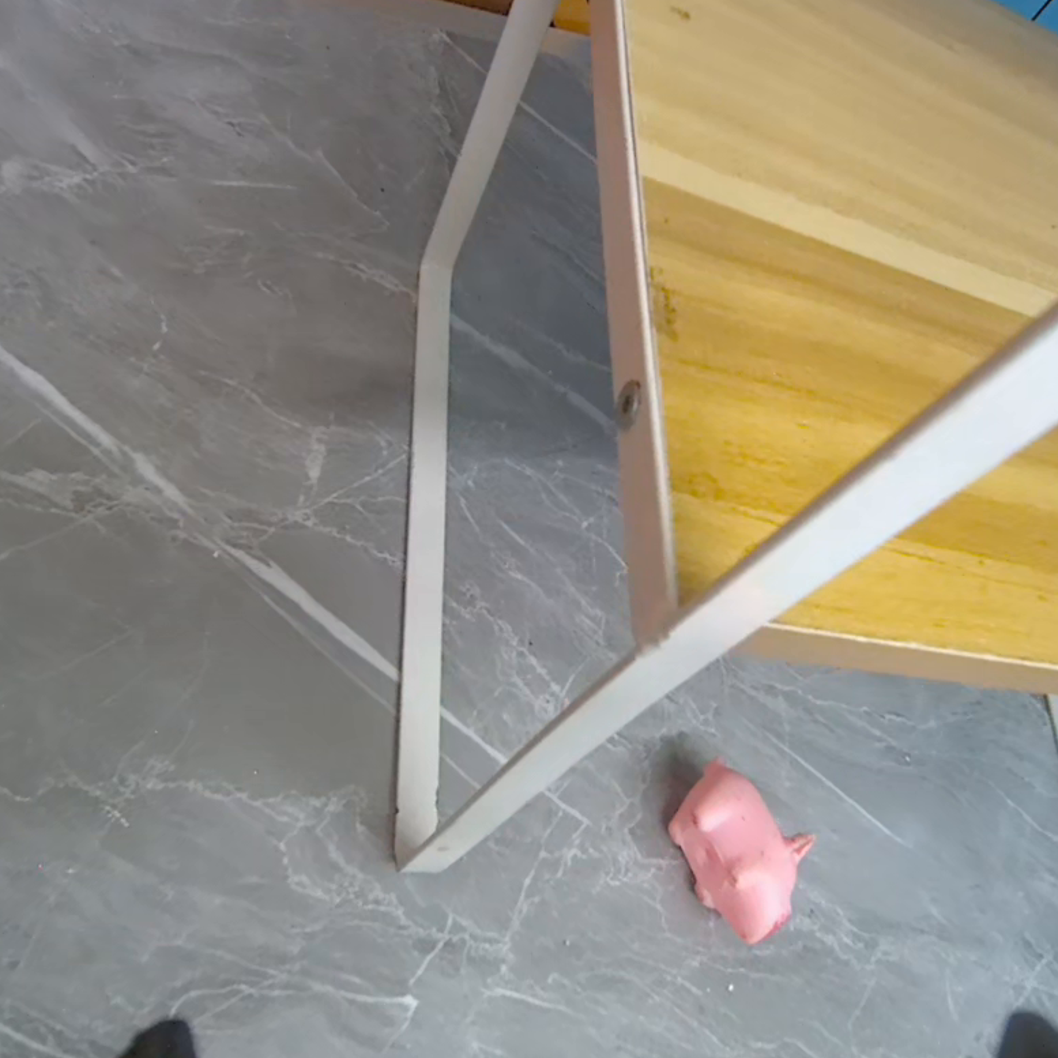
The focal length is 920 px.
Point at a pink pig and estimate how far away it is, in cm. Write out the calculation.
Pixel: (738, 854)
Endpoints: (682, 804), (791, 899)
Apparent size = sqrt((791 - 682)^2 + (899 - 804)^2) = 145 px
Physical size: about 4.1 cm
Depth = focal length * physical size / apparent size = 920 * 4.1 / 145 = 26.0 cm
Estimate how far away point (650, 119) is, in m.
0.170
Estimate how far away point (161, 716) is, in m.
0.244
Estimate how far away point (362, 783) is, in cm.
25.9
